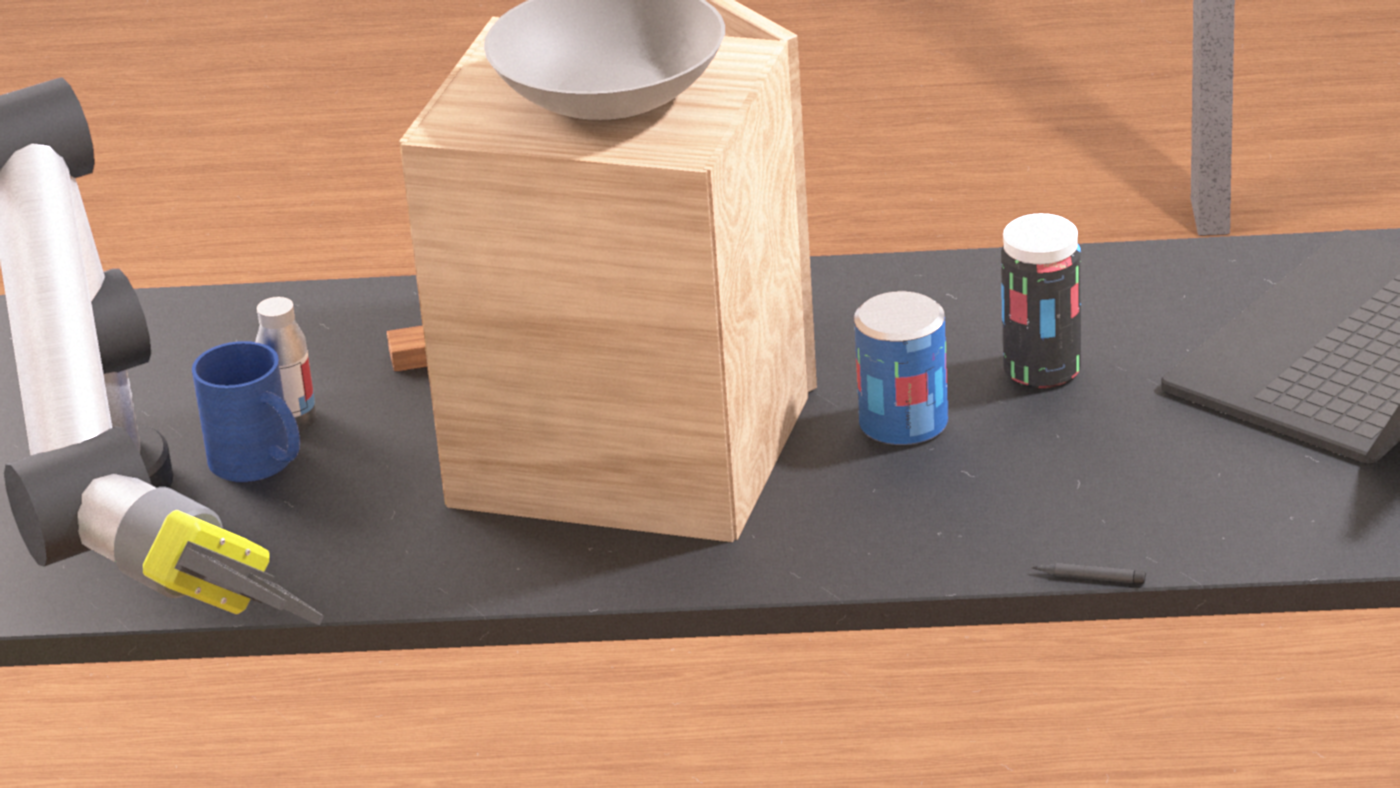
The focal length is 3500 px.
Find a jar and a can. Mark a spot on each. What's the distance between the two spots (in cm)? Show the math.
Jar: at (1041, 301), depth ≈ 291.3 cm
Can: at (901, 368), depth ≈ 286.0 cm
Gap in the image plane ≈ 13.2 cm
Depth gap = 291.3 - 286.0 = 5.3 cm
Distance = √(gap in the image plane² + depth gap²) = √(13.2² + 5.3²) = 14.2 cm
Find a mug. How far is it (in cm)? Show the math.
Pixel: (244, 411)
Edge pixels: (235, 342), (258, 479)
Span in pixels = √((258 - 235)² + (479 - 342)²) = 139 px
Actual span ≈ 11.7 cm
Depth = focal length × actual span / span in pixels = 3500 × 11.7 / 139 = 294.6 cm
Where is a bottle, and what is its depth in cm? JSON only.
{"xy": [289, 357], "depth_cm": 294.5}
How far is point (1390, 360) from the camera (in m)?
2.94
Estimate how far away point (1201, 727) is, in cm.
405.4
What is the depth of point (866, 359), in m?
2.87
